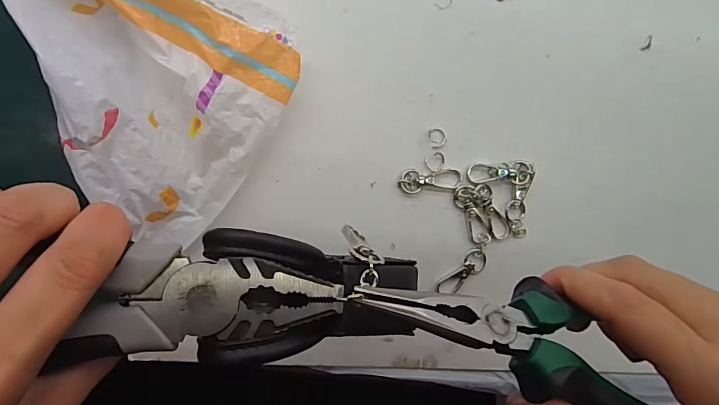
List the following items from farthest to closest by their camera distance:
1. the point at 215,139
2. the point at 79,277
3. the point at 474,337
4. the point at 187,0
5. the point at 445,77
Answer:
the point at 445,77 > the point at 215,139 > the point at 187,0 > the point at 474,337 > the point at 79,277

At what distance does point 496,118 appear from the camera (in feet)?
0.960

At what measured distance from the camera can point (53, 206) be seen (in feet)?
0.420

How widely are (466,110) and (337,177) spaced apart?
0.306ft

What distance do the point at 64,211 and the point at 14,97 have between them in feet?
0.597

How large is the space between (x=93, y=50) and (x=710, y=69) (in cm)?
39.3

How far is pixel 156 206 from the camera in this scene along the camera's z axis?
0.785 ft

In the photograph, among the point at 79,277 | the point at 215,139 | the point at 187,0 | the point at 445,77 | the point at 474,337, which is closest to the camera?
the point at 79,277

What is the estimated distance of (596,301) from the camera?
179 millimetres

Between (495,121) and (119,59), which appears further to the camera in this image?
(495,121)

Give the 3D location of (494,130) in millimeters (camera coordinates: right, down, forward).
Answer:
(86, -46, 293)

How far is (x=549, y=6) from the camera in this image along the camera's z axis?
29.1 cm

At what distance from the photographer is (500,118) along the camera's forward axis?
293mm

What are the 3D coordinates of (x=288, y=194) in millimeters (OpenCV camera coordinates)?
(-45, -5, 266)

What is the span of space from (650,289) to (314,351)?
183 mm

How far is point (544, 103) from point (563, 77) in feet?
0.068

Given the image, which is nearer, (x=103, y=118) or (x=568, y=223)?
(x=103, y=118)

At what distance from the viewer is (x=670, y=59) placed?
1.017 ft

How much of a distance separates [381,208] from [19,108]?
23.7 cm

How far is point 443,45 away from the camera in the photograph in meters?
0.281

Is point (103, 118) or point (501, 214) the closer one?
point (103, 118)

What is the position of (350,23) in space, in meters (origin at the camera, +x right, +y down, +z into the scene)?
(-0.007, -0.108, 0.267)

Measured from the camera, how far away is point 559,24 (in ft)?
0.964
